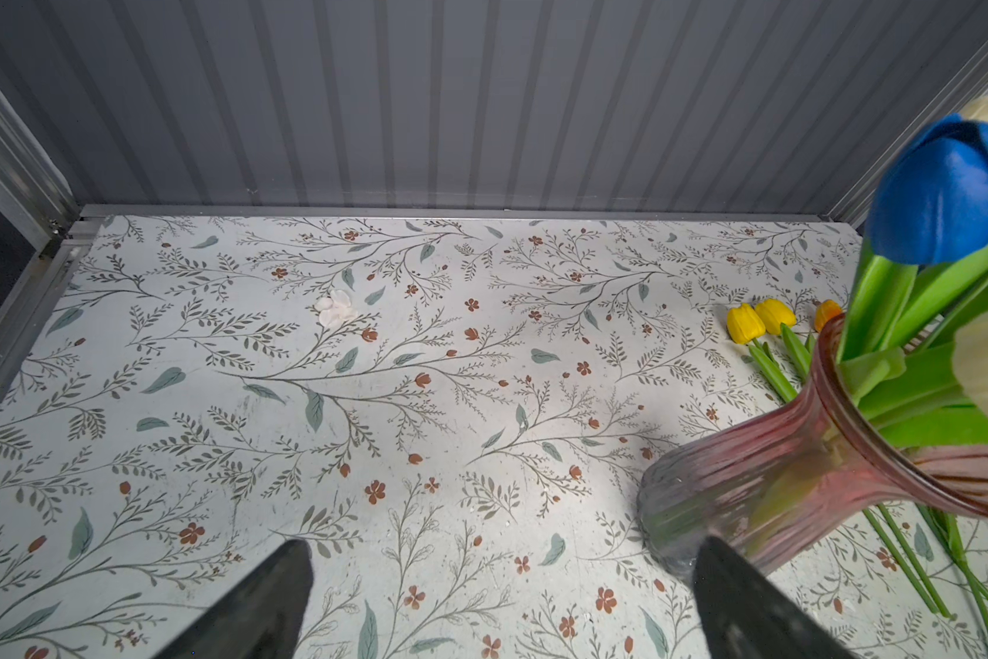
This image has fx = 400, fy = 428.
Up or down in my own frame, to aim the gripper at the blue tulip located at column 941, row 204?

Move the gripper up.

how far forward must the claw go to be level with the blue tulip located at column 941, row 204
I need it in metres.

Around 0.068 m forward.

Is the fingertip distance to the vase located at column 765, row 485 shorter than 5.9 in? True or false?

false

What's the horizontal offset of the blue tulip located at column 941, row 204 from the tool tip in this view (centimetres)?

From here, 14.2 cm right.

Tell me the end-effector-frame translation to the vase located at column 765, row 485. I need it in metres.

The gripper should go 0.154 m right, 0.090 m down and 0.106 m forward.

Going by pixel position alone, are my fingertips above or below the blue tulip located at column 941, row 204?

In the photo, the fingertips are below the blue tulip located at column 941, row 204.

